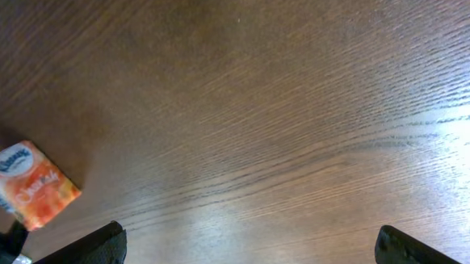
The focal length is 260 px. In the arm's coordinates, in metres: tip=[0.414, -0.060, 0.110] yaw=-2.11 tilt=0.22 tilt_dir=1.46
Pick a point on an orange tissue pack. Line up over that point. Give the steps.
Orange tissue pack: at (35, 191)
Spot straight below the gripper: (282, 113)
Error right in the image ≈ -0.231 m
Error up in the image ≈ -0.091 m
Image right, in the arm's axes = (cos(yaw), sin(yaw)) = (cos(-2.11), sin(-2.11)) = (-0.513, -0.858)
Image up, in the arm's axes = (-sin(yaw), cos(yaw)) = (0.858, -0.513)
Move = error right × image right + error up × image up = -0.231 × (-0.513, -0.858) + (-0.091) × (0.858, -0.513) = (0.040, 0.245) m
Target = tip + move = (0.414, -0.060) + (0.040, 0.245) = (0.454, 0.185) m
Distance to move = √(0.040² + 0.245²) = 0.248 m
Lined up before moving (within 0.02 m)? 0.248 ≥ 0.02, so no
